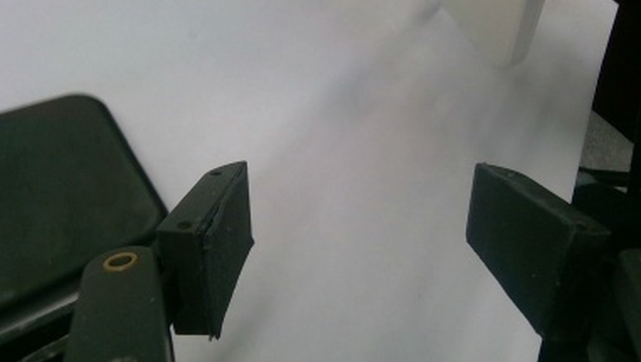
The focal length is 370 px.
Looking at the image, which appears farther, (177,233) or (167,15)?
(167,15)

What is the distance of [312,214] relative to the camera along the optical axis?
0.18m

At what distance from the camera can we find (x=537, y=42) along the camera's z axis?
32.0 centimetres

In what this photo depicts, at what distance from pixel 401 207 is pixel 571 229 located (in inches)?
5.06

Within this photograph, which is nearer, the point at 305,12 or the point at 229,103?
the point at 229,103

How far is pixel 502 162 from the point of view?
23.9 cm

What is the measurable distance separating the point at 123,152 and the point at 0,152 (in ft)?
0.14

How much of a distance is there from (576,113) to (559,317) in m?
0.28

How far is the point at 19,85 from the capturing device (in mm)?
163

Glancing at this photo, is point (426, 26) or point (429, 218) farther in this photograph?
point (426, 26)

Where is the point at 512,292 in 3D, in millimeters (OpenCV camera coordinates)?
(46, 27, 87)

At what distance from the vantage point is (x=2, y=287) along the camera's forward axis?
0.12 meters

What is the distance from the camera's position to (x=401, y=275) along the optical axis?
18.0cm

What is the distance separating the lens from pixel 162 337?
0.05 meters

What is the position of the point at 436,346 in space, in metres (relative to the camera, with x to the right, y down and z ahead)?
(0.054, 0.077, 0.169)

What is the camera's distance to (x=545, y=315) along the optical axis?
76 millimetres

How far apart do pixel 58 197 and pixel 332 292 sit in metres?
0.12

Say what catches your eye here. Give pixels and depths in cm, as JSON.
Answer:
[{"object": "black phone", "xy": [42, 201], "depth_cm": 13.6}]
